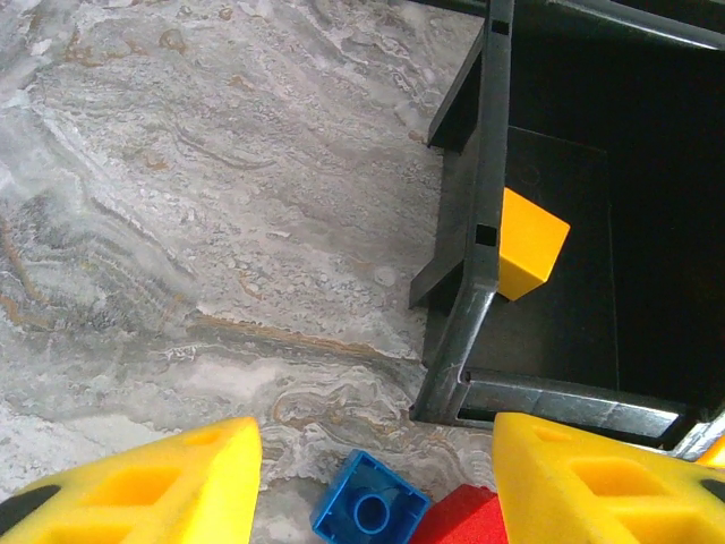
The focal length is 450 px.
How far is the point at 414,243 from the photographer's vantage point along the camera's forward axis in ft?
0.730

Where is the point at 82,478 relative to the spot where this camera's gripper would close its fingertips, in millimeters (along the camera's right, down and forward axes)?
(-44, -4, -27)

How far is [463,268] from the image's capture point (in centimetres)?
13.9

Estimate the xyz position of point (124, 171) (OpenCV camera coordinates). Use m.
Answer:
(-0.114, -0.047, 0.205)

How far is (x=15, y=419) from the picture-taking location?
0.547ft

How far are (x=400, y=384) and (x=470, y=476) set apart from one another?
1.94 inches

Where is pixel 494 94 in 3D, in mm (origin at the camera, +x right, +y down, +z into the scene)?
(45, -64, 159)

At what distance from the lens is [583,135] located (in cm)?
25.5

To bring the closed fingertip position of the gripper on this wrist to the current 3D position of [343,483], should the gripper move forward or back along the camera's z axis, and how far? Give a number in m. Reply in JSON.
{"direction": "forward", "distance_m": 0.066}

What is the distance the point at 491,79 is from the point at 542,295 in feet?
0.369

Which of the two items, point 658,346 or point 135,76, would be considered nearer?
point 658,346

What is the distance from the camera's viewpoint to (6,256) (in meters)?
0.184

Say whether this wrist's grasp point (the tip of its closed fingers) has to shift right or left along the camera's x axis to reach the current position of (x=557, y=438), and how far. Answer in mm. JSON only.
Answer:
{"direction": "right", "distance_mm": 31}

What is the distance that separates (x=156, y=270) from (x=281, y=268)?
5.4 cm

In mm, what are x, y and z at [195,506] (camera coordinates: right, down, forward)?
(-24, 33, 62)

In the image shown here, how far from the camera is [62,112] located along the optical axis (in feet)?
0.684

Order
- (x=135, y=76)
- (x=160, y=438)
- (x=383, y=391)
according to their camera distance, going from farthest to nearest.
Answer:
1. (x=135, y=76)
2. (x=383, y=391)
3. (x=160, y=438)

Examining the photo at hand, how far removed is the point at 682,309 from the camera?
19.2 cm

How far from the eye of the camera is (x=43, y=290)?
0.600ft

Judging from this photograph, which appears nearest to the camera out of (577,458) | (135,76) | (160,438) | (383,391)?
(577,458)

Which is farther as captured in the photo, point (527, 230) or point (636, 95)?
point (636, 95)

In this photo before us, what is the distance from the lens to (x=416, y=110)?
24.9 centimetres

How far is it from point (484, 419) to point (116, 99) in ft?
0.738

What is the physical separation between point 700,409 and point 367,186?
0.172m

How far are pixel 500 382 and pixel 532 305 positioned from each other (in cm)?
7.8

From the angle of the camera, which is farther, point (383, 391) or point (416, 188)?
point (416, 188)

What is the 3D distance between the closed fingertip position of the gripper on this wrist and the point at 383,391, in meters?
0.105
